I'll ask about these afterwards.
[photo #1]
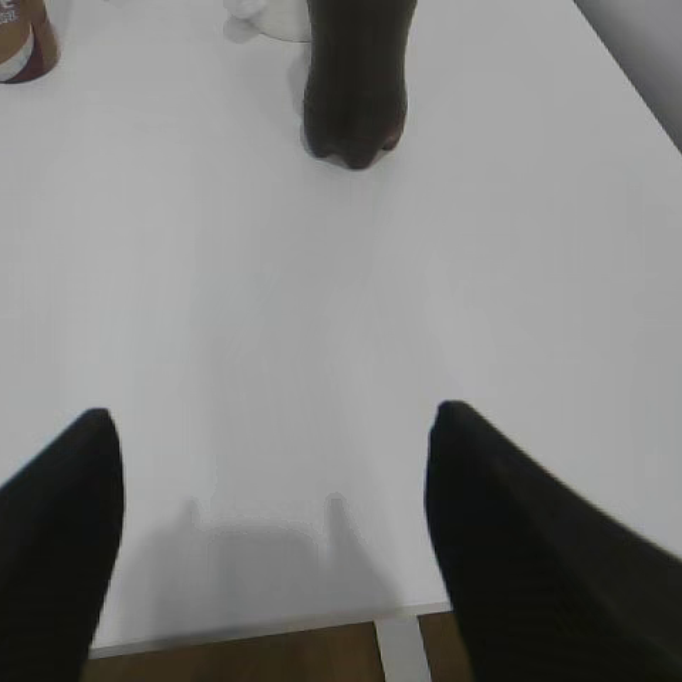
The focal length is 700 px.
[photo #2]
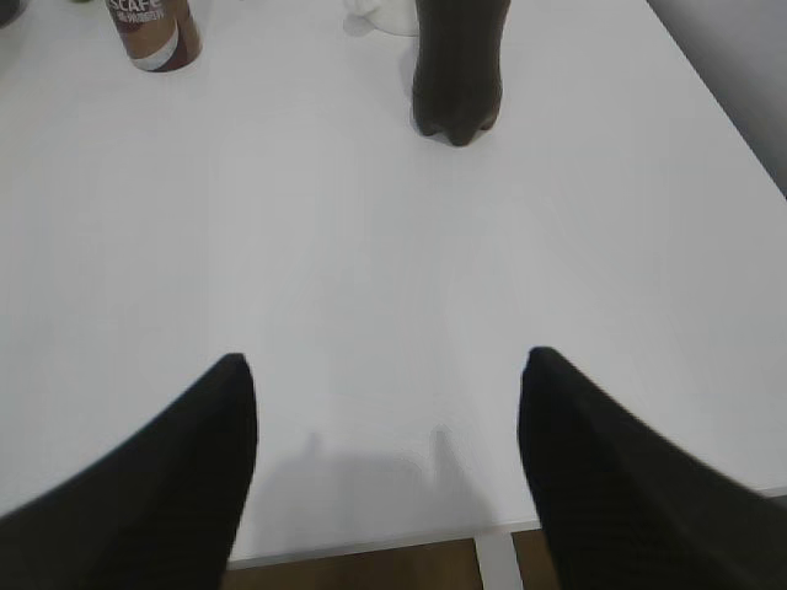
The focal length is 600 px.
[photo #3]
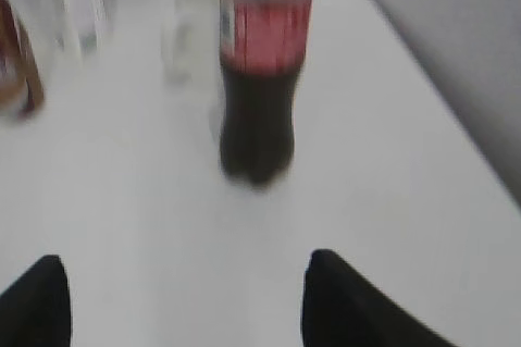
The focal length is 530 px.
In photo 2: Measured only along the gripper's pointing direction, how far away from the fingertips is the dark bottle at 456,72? About 27.6 centimetres.
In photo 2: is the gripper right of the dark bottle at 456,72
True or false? False
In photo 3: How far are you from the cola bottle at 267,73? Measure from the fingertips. Approximately 24.0 centimetres.
